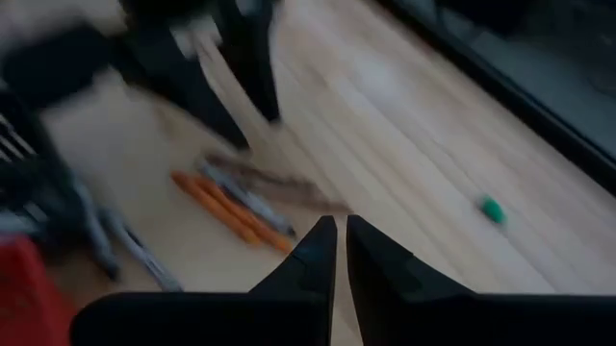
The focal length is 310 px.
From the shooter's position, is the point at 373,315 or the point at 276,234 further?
the point at 276,234

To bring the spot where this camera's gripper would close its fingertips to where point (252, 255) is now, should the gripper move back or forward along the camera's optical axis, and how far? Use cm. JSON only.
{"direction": "forward", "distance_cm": 9.7}

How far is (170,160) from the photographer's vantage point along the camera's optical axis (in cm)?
23.7

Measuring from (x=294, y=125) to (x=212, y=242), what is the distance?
4.84 inches

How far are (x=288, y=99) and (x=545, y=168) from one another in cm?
25.1

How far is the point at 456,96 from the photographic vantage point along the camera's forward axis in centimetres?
33.3

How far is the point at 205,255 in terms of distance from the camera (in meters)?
0.20

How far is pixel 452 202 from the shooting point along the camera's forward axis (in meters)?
0.26

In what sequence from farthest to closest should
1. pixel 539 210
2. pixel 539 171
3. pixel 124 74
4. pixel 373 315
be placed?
pixel 539 171, pixel 539 210, pixel 124 74, pixel 373 315

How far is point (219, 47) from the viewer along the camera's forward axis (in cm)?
22.1

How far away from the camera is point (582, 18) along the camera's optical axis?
2006 mm

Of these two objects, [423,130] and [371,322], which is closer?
[371,322]

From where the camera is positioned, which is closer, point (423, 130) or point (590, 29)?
point (423, 130)

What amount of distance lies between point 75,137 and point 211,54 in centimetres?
14.5

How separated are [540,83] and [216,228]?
2110 mm

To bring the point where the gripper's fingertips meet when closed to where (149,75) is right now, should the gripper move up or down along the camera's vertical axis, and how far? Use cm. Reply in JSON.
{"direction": "up", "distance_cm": 6.7}

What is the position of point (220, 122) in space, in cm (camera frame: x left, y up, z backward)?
(5.5, 3.1, -18.9)

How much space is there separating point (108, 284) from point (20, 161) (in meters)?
0.11

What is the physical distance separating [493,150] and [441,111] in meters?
0.06

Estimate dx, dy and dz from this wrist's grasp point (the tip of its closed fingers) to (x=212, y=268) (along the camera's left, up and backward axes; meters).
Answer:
(0.073, -0.041, -0.088)

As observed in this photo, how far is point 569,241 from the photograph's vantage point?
9.83 inches

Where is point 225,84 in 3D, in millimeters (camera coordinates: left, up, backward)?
(81, 85, -293)

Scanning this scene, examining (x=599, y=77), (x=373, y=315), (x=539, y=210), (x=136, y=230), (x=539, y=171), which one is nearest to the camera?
(x=373, y=315)

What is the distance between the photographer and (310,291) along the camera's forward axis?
58 millimetres

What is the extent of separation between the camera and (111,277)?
18.4cm

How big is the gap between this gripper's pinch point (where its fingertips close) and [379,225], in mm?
132

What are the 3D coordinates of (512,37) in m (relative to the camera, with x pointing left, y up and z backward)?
(-1.265, 0.860, -1.954)
